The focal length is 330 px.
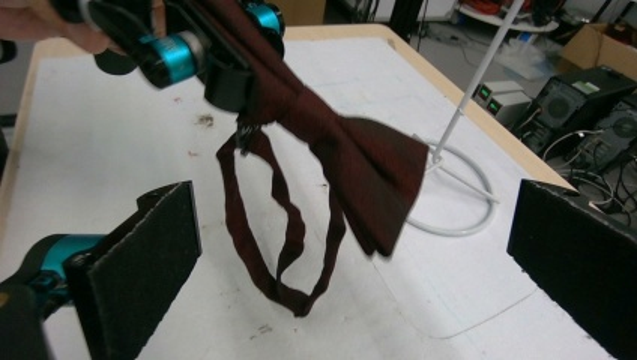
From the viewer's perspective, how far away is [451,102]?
1.554 feet

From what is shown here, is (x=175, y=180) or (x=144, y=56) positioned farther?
(x=175, y=180)

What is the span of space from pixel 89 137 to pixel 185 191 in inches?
12.74

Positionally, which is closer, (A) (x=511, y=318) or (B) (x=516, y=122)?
(A) (x=511, y=318)

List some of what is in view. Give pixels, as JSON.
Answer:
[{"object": "bow tie", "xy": [338, 150]}]

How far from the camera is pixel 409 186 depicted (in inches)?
4.99

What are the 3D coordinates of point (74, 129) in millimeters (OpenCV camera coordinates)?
(-252, -53, 335)

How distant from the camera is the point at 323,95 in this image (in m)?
0.442

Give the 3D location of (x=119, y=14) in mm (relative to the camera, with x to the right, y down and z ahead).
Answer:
(-67, -56, 109)

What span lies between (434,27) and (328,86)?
2598 mm

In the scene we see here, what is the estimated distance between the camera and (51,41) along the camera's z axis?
44.2 cm

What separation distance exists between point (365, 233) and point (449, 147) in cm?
31.4

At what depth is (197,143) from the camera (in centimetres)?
34.5

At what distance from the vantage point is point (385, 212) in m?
0.118

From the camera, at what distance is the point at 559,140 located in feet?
4.643

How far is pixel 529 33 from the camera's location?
247.9cm

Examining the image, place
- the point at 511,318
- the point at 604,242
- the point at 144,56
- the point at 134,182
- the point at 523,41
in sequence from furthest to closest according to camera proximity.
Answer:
1. the point at 523,41
2. the point at 134,182
3. the point at 511,318
4. the point at 144,56
5. the point at 604,242

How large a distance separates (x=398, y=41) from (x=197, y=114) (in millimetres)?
467
